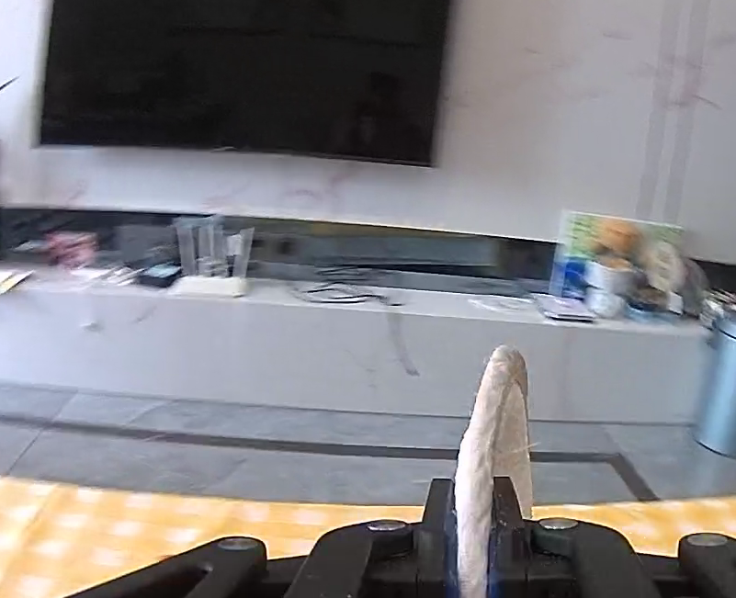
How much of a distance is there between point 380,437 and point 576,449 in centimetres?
50.9

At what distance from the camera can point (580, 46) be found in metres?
1.820

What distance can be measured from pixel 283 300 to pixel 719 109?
1.418m

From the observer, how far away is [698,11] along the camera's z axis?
1786 mm

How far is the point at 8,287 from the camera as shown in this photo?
171.7 centimetres

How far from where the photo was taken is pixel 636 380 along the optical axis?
1822 mm

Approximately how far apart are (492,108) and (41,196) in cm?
135.0

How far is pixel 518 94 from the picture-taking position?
1.857 metres

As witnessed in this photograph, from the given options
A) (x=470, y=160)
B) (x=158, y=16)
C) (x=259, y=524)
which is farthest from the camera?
(x=470, y=160)

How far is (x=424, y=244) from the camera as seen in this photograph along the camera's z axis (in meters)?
1.971

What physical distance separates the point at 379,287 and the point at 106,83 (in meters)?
0.966

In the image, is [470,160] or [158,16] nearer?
[158,16]

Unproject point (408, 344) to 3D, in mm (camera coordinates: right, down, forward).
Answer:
(104, 116, 1776)

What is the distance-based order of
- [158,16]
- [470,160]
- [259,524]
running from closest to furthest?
[259,524], [158,16], [470,160]

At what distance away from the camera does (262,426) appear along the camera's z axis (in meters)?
1.714

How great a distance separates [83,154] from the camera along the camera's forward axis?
1.872 m

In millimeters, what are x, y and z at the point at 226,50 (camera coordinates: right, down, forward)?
(-389, -653, 1718)

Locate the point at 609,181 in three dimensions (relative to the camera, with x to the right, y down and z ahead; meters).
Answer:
(0.704, -0.354, 1.927)

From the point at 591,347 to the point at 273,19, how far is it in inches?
48.21

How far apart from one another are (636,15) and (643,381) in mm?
1081

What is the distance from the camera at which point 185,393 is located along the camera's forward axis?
179.6 cm

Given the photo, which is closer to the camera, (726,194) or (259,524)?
(259,524)
